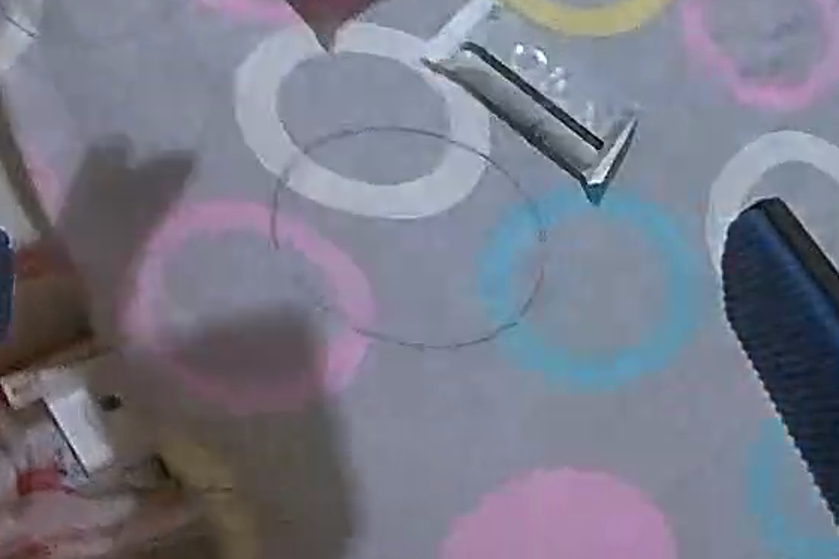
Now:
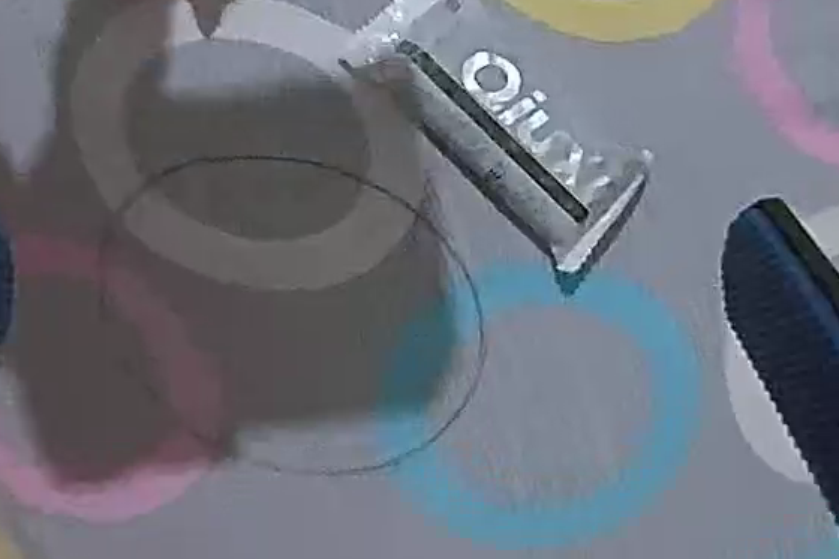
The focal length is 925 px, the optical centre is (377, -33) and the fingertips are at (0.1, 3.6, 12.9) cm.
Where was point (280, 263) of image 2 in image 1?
[400, 200]
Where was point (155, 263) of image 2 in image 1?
[312, 207]
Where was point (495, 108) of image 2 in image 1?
[533, 80]
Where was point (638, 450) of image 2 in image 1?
[660, 312]
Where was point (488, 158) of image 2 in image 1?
[532, 115]
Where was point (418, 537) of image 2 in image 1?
[521, 387]
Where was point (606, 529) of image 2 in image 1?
[647, 374]
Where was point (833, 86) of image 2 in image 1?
[754, 55]
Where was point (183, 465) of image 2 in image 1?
[349, 352]
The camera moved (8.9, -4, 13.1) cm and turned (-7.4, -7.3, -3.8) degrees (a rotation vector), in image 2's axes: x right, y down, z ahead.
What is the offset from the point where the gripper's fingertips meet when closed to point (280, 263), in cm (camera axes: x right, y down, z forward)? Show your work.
Match in image 1: (400, 200)
Lens distortion: small
Without the rotation = (400, 200) rotated by (7.4, 7.3, 3.8) degrees = (506, 83)
Shift in x = 506 − 280 = 226 px
Pixels from centre = 506 − 377 = 129 px
Depth = (focal length × move right − pixels from centre × move ahead) / shift = (925 × 8.9 − 129 × 13.1) / 226 = (8232.5 − 1689.9) / 226 = 6542.6 / 226 = 28.9 cm
Right of the camera ≈ -3.1 cm
Down from the camera ≈ 9.6 cm
From the fingertips = (right, down, depth) − fingertips = (-3.1, 9.6, 28.9) − (0.1, 3.6, 12.9) = (-3.2, 6.0, 16.0) cm
If I closed now, would that point be between the fingertips? no
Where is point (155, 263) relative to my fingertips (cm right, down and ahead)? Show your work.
Match in image 1: (312, 207)
Lens distortion: significant, but it mostly cancels in the depth
Without the rotation = (312, 207) rotated by (7.4, 7.3, 3.8) degrees = (419, 82)
Shift in x = 419 − 155 = 264 px
Pixels from centre = 419 − 377 = 42 px
Depth = (focal length × move right − pixels from centre × move ahead) / shift = (925 × 8.9 − 42 × 13.1) / 264 = (8232.5 − 550.2) / 264 = 7682.3 / 264 = 29.1 cm
Right of the camera ≈ -7.4 cm
Down from the camera ≈ 9.9 cm
From the fingertips = (right, down, depth) − fingertips = (-7.4, 9.9, 29.1) − (0.1, 3.6, 12.9) = (-7.5, 6.3, 16.2) cm
If I closed now, would that point be between the fingertips? no
